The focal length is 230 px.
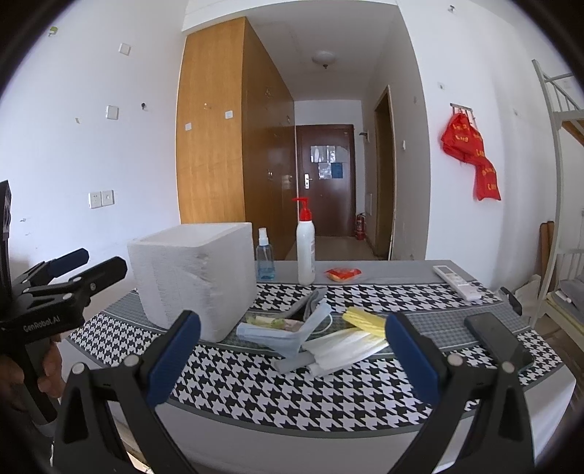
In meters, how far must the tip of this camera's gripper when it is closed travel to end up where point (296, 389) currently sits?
0.170

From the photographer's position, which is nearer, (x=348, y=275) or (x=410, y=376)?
(x=410, y=376)

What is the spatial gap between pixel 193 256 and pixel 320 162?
380.7 cm

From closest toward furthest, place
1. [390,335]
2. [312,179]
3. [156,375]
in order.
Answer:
[156,375] < [390,335] < [312,179]

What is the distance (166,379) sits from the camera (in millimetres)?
65

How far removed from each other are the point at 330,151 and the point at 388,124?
1.417m

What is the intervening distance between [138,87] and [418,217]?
2195mm

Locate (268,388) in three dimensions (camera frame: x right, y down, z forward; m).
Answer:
(-0.029, 0.172, 0.236)

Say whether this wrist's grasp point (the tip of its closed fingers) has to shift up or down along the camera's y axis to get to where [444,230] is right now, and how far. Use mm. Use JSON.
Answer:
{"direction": "up", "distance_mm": 154}

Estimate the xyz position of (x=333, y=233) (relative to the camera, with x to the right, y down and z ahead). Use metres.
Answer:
(0.741, -0.274, 4.025)

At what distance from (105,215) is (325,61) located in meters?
2.700

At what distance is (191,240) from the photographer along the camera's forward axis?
0.453 metres

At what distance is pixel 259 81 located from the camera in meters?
1.624

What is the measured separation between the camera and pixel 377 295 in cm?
44.4

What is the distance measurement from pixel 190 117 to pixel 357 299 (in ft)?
5.744

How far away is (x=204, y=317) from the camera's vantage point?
0.302 m

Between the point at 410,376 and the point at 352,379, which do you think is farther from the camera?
the point at 352,379

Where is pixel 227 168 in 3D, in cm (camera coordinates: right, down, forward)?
(-46.3, -57.3, 148.5)

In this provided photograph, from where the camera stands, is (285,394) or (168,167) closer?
(285,394)

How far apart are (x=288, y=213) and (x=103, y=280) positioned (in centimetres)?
314.3

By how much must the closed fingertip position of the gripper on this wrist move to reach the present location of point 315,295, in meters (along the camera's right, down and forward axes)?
(0.035, 0.038, 0.218)

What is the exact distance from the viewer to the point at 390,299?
0.425m

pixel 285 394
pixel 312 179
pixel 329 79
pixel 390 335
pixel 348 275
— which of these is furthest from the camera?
pixel 312 179

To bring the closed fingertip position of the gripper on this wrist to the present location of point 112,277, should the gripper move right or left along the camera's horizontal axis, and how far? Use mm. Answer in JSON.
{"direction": "left", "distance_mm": 135}

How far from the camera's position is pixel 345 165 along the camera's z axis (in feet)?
11.992

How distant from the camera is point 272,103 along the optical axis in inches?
82.52

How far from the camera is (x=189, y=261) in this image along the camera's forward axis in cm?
28.0
